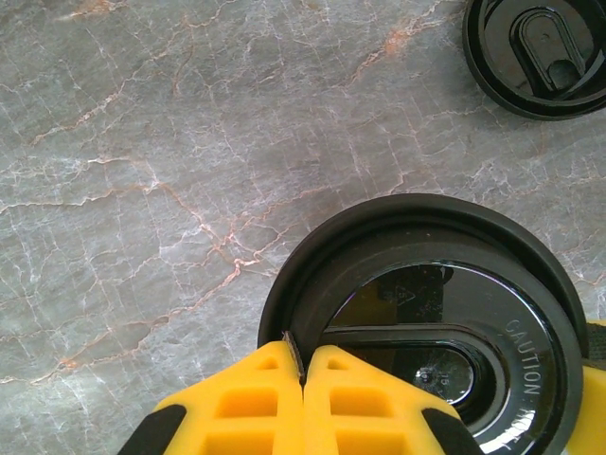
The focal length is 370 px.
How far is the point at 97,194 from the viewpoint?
215mm

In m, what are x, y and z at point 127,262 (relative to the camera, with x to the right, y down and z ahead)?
(-0.101, 0.020, 0.219)

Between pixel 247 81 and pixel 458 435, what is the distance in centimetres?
19.4

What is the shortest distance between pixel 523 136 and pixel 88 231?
0.834 feet

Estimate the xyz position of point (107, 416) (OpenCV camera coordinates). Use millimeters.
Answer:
(-119, 118, 231)

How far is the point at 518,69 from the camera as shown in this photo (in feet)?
0.646

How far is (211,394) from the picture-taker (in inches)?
2.69

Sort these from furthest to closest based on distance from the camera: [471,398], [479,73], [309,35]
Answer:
[309,35] > [479,73] > [471,398]

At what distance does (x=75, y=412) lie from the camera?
0.231 meters

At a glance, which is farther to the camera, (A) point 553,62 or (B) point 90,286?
(B) point 90,286

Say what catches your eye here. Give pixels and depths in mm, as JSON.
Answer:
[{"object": "spare black lid", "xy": [540, 52], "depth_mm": 193}]

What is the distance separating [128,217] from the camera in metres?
0.216

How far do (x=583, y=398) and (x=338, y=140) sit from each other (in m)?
0.155

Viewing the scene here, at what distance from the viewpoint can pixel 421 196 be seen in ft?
0.327

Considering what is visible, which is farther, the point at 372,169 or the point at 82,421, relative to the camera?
the point at 82,421

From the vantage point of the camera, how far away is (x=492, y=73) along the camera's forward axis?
17.9cm

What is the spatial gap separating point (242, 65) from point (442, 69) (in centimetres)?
11.0

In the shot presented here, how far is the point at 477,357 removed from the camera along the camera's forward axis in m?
0.098
